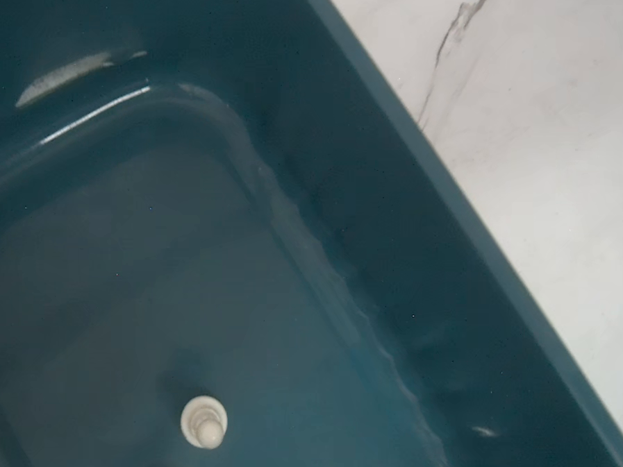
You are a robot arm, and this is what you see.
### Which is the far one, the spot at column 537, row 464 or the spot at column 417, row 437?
the spot at column 417, row 437

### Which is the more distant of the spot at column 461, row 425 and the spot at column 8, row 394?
the spot at column 461, row 425

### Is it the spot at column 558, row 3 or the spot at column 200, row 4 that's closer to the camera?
the spot at column 200, row 4

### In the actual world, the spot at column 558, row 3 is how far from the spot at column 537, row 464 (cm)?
18.6 cm

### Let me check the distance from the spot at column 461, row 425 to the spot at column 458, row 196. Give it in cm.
7.8 cm

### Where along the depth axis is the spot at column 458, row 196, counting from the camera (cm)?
12.6 cm

